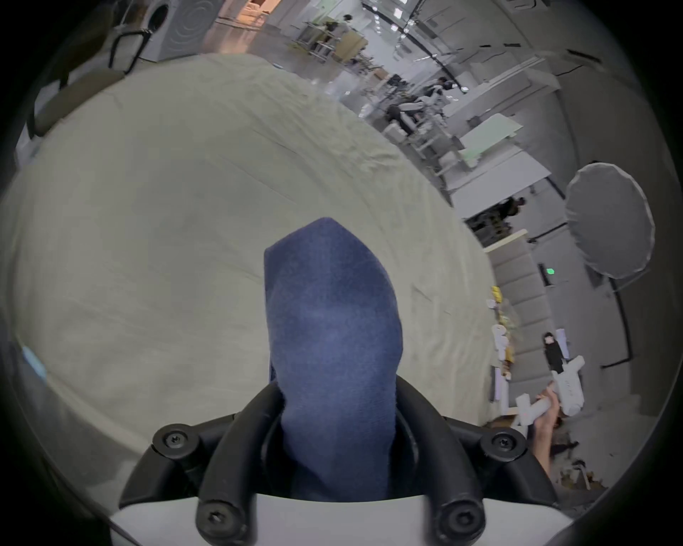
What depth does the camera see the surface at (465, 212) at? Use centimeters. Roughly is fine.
Somewhere near 273 cm.

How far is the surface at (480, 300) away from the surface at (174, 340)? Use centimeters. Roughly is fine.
I'd say 107 cm.

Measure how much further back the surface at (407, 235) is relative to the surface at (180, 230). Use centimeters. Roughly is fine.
The surface at (407, 235) is 34 cm farther back.

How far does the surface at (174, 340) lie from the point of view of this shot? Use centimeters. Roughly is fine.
Maybe 16 cm.

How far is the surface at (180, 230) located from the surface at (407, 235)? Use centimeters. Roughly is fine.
About 51 cm.

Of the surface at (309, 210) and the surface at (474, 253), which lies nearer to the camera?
The surface at (309, 210), by the look of it.

